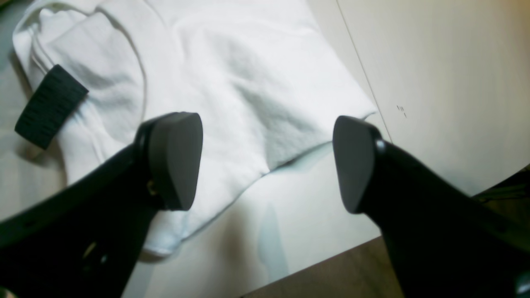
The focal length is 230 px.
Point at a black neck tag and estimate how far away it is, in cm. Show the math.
Pixel: (49, 105)
Edge pixels: (25, 138), (72, 76)
Apparent span = √((72 − 25)² + (138 − 76)²) = 78 px
Actual span ≈ 4.5 cm
Distance from the camera = focal length × actual span / apparent span = 230 × 4.5 / 78 = 13.3 cm
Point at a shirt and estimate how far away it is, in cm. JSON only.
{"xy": [232, 82], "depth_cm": 18.6}
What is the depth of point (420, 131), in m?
0.264
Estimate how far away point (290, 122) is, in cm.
18.9
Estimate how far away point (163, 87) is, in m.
0.161
